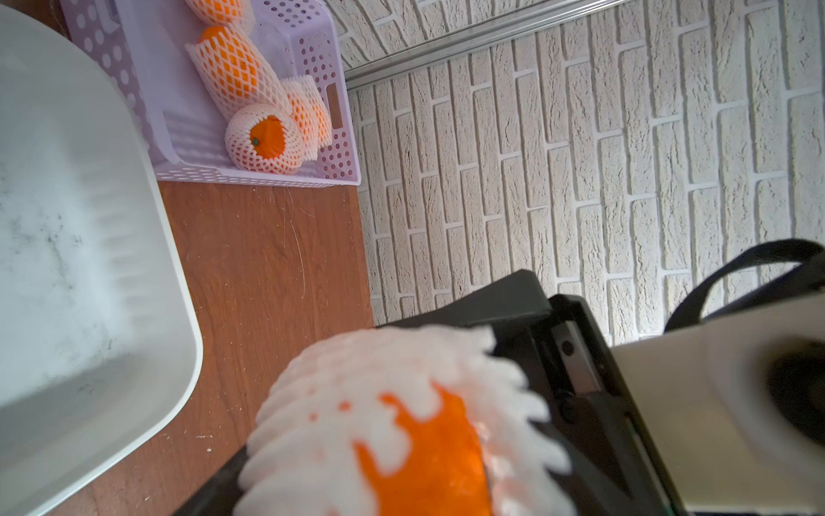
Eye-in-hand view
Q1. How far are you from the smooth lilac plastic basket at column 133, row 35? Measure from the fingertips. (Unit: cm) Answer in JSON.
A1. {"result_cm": 29.0}

